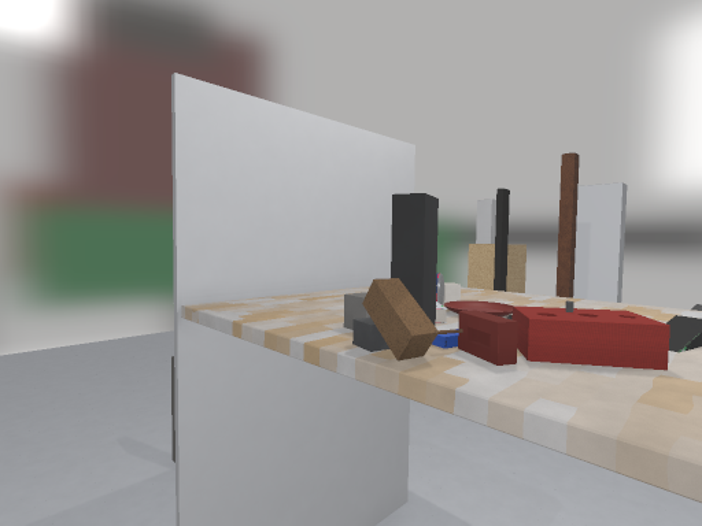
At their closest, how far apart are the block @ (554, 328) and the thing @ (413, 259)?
Around 12.1 cm
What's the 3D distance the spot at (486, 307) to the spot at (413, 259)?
Around 40.2 cm
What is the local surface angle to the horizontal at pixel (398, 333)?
Around 90 deg
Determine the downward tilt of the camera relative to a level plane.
Around 3 deg
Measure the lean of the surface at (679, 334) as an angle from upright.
Around 72 deg
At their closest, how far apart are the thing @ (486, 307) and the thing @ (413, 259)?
Around 16.3 cm
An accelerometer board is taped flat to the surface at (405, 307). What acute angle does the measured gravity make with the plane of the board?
Around 54 deg
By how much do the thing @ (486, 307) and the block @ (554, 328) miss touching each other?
Around 16.9 cm
